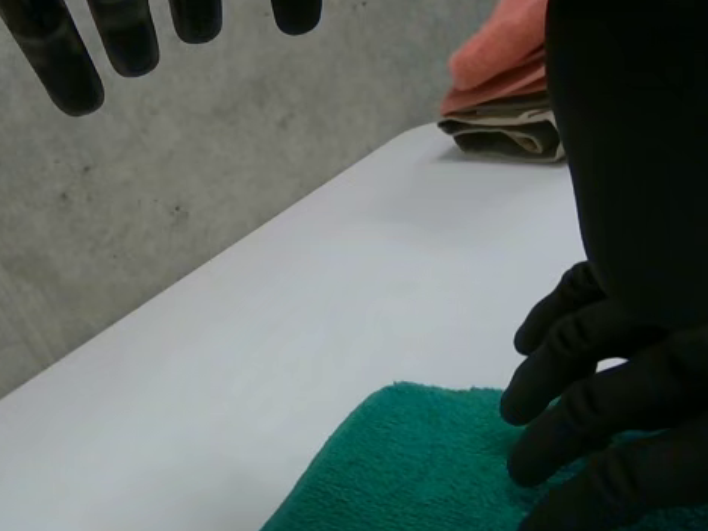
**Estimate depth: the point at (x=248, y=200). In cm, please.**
approximately 78.2 cm

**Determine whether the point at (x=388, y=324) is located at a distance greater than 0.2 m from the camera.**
yep

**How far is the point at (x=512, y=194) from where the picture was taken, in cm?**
approximately 56.3 cm

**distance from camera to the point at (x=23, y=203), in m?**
approximately 0.592 m

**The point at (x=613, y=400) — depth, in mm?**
approximately 191 mm

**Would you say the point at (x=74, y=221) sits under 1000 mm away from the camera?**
yep

